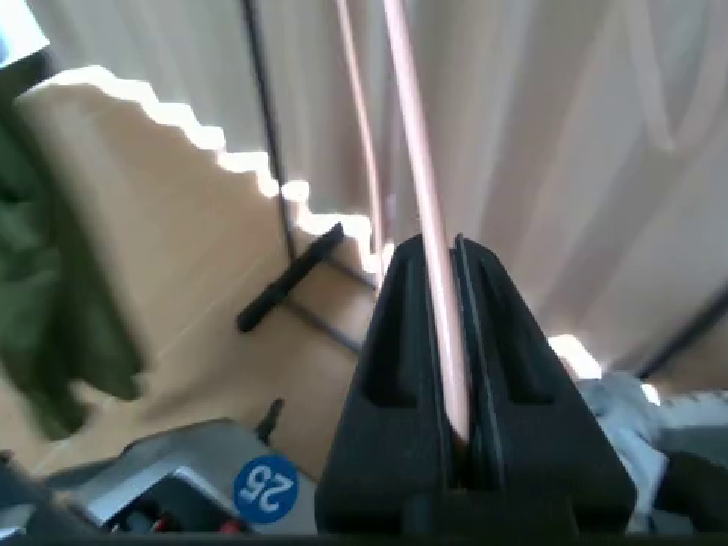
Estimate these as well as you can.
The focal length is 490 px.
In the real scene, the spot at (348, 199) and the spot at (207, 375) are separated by 20.1 in, point to point.
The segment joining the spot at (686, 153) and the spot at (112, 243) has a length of 50.7 in.
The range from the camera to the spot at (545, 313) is 42.8 in.
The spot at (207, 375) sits 44.2 in from the camera.
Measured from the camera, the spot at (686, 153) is 24.8 in away.
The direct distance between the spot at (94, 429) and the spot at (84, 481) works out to 11.9 in.
